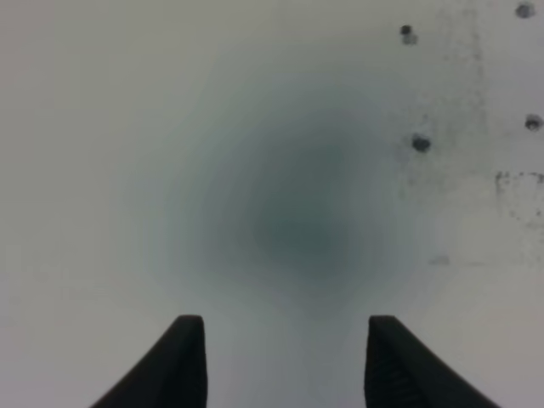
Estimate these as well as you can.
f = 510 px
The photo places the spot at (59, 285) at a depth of 13.3 in.
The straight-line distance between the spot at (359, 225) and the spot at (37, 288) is 8.4 in.
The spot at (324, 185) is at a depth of 12.9 in.
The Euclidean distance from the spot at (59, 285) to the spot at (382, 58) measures 10.0 in.
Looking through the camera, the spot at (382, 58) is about 12.8 in away.
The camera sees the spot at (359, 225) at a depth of 12.9 in.
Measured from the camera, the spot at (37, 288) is 13.4 in away.
